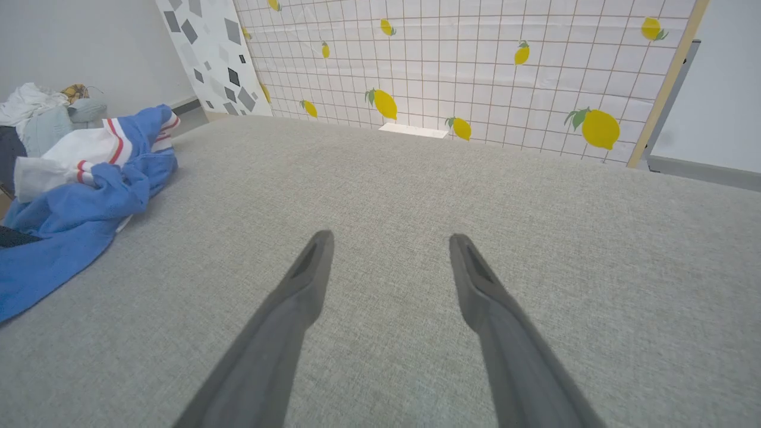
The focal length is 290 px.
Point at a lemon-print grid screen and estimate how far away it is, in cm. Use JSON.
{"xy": [475, 59], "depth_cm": 66.7}
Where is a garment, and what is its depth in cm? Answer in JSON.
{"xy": [76, 201], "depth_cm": 23.5}
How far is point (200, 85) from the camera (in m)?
1.29
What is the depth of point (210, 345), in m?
0.16
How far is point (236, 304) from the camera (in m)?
0.17
